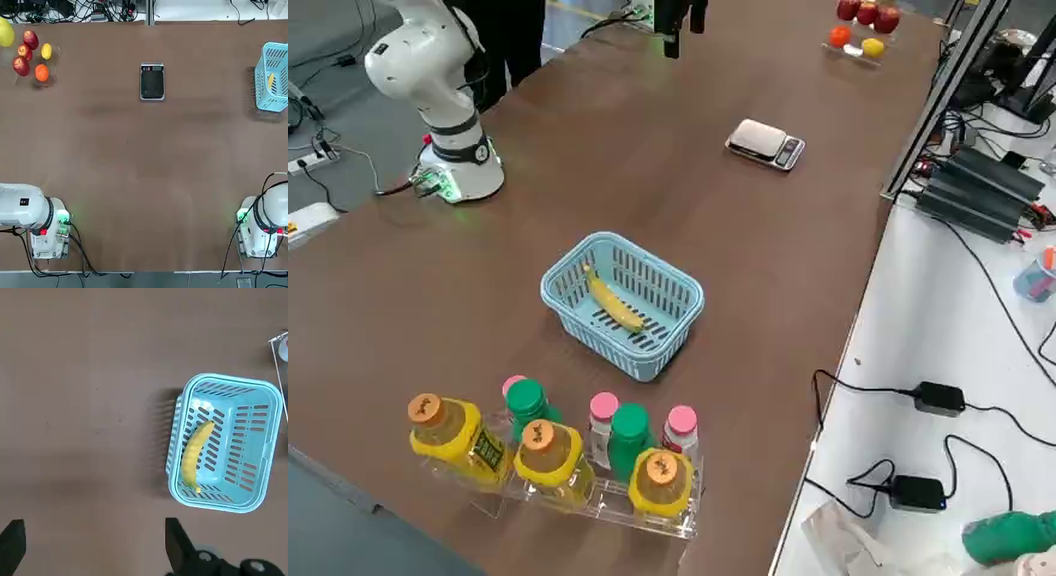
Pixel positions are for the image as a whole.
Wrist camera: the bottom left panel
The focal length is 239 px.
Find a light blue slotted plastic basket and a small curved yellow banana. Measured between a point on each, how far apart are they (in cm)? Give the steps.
Light blue slotted plastic basket: pixel (266, 442), depth ≈ 49.1 cm
Small curved yellow banana: pixel (196, 454), depth ≈ 58.8 cm
Gap across the image ≈ 11.7 cm
Depth gap = 58.8 - 49.1 = 9.7 cm
Distance = √(gap across the image² + depth gap²) = √(11.7² + 9.7²) = 15.2 cm
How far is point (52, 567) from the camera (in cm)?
65.7
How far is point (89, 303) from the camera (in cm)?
60.5
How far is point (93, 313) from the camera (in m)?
0.607
